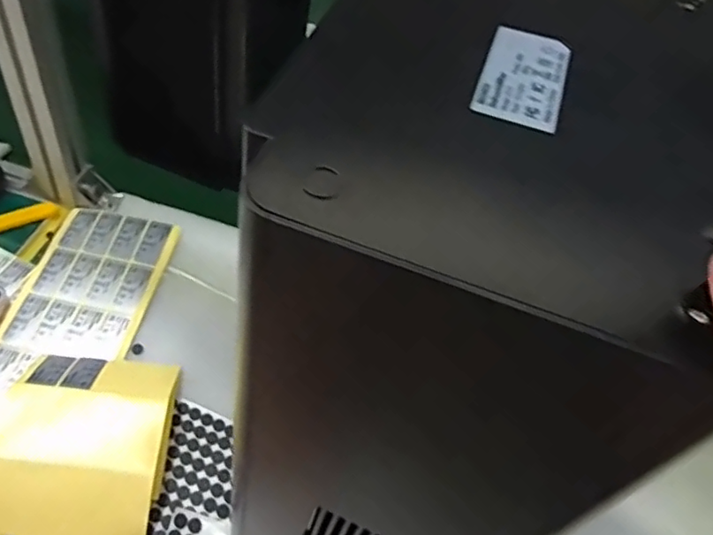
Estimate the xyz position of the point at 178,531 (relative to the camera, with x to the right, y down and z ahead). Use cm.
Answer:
(-12.7, 18.7, 41.9)

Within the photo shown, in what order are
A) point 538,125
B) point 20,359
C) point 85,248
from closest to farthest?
point 538,125 → point 20,359 → point 85,248

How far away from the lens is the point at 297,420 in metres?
0.432

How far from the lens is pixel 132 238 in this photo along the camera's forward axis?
0.570 metres

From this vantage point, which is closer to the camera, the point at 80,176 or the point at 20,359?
the point at 20,359

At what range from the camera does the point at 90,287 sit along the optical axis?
53.2cm

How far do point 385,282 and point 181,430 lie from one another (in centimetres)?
20.0

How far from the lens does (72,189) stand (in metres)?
0.577

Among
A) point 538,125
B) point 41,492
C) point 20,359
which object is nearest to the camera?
point 538,125

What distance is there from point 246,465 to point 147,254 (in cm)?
24.5

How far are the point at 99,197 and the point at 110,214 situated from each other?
0.027 metres

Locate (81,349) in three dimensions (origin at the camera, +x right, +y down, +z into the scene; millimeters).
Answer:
(-238, 72, 493)

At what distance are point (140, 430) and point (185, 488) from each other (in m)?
0.057

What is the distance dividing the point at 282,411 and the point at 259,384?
0.083 feet

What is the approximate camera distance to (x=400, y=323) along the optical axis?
1.434 ft

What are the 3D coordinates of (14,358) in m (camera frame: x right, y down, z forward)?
(-0.292, 0.079, 0.477)

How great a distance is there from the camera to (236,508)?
417mm

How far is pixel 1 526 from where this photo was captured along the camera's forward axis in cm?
39.5

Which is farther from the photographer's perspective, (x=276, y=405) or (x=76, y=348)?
(x=76, y=348)

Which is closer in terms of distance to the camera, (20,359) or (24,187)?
(20,359)

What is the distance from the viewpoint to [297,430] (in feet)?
1.413

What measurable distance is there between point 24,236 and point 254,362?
31.0cm

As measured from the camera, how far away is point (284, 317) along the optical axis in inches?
17.02
